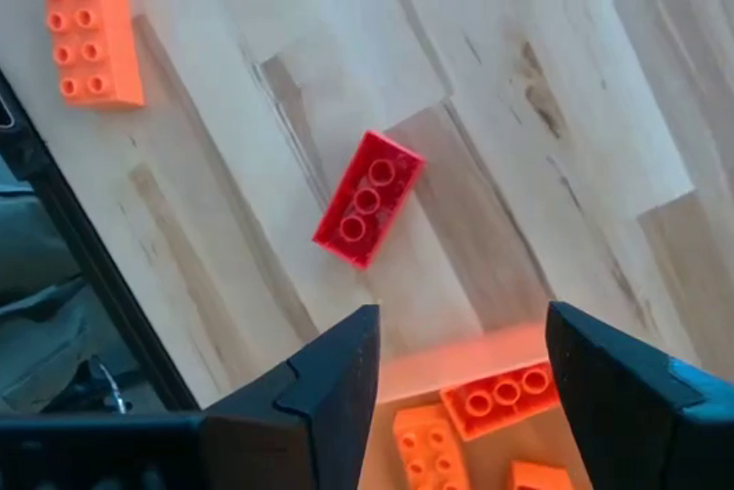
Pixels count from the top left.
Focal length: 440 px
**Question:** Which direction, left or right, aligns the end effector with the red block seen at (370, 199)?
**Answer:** Left.

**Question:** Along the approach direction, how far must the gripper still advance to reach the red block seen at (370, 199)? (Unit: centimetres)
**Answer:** 12.5 centimetres.

